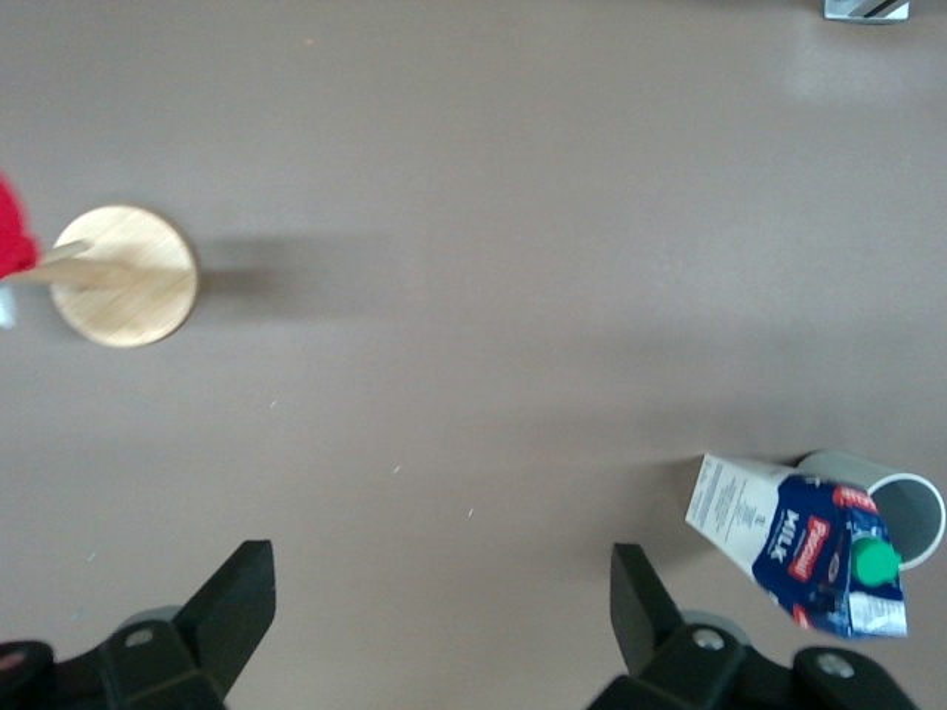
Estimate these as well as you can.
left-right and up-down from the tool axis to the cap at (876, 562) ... Right by 28.1 centimetres and down by 9.4 centimetres
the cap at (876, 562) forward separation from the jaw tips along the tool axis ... 21.6 centimetres
